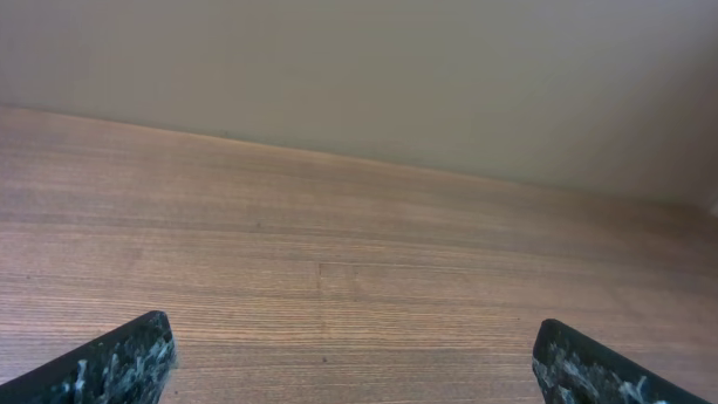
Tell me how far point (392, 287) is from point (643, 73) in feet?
2.11

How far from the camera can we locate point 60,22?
491 millimetres

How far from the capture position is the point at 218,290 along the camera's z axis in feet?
1.06

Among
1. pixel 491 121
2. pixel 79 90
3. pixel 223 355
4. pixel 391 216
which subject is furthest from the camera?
pixel 491 121

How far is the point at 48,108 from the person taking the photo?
21.19 inches

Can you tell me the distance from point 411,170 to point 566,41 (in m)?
0.33

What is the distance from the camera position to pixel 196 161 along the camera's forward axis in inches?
19.93

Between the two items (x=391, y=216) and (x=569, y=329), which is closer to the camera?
(x=569, y=329)

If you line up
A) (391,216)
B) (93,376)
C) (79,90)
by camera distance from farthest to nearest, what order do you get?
(79,90), (391,216), (93,376)

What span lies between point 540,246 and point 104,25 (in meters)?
0.66

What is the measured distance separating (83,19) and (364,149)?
433 mm

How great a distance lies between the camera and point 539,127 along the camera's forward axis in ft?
2.28

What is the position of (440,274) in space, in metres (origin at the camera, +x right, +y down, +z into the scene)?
(0.090, 0.080, 0.419)

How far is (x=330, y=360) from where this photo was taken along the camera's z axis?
0.955ft

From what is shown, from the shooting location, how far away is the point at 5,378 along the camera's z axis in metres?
0.23

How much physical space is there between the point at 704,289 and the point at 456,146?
0.42 meters

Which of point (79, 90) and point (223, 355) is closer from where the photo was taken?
point (223, 355)

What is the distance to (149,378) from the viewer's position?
0.09 meters

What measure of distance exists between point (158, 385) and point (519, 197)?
2.187 feet

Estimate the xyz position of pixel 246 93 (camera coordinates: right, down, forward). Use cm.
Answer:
(-17.1, -16.6, 57.7)

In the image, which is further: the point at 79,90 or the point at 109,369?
the point at 79,90

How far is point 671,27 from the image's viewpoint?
0.64 meters

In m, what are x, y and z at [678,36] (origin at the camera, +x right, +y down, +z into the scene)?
(0.552, -0.285, 0.646)
